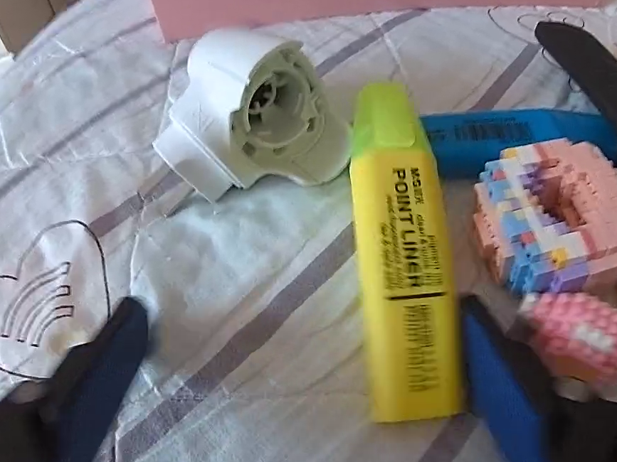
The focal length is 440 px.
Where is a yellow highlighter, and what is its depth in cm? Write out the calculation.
Location: (402, 254)
Endpoints: (355, 255), (449, 247)
Span in the image = √((449 - 355)² + (255 - 247)²) = 94 px
Actual span ≈ 2.4 cm
Depth = focal length · actual span / span in the image = 440 · 2.4 / 94 = 11.2 cm
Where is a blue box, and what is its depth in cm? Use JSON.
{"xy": [512, 135], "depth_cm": 13.9}
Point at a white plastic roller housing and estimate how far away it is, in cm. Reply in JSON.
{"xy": [250, 120], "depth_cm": 13.9}
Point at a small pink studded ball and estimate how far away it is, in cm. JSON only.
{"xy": [583, 343], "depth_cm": 8.4}
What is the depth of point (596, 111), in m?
0.16
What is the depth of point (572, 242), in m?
0.10
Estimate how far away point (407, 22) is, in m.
0.22
